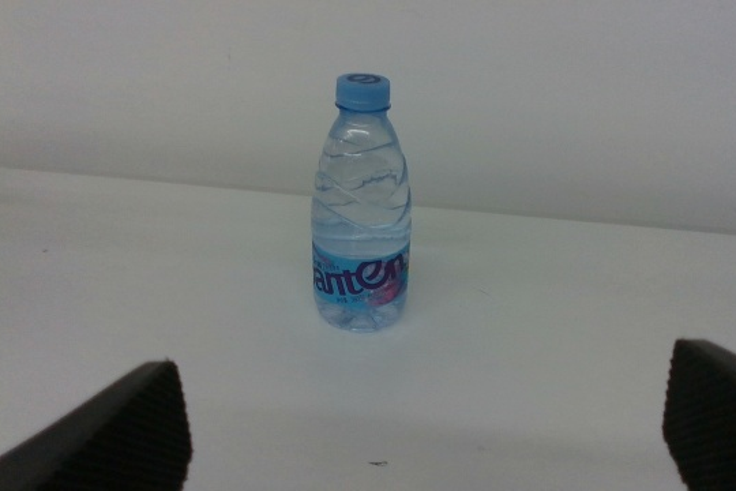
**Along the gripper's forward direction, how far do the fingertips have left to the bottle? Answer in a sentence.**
To be level with the bottle, the gripper must still advance 243 mm.

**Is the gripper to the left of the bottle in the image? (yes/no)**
no

